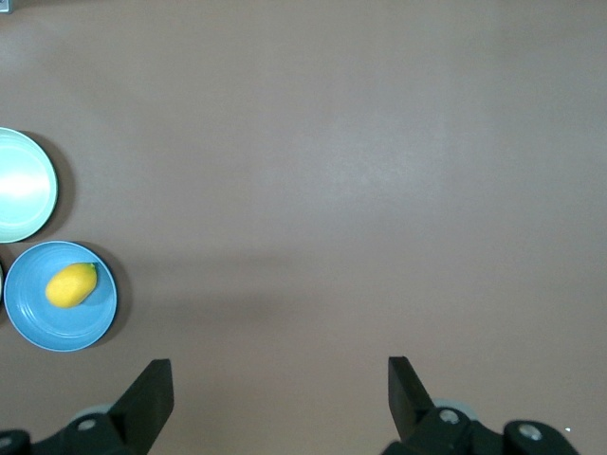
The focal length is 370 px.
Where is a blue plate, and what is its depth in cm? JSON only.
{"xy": [38, 318], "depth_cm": 66.0}
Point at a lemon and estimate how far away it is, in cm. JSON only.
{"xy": [71, 285], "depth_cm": 58.7}
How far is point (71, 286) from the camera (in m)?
0.587
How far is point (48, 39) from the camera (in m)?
0.628
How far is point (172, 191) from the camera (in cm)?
64.4
